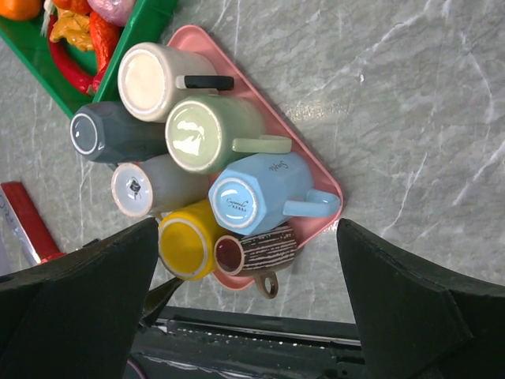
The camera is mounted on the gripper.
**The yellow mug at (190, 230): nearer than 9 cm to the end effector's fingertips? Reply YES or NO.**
NO

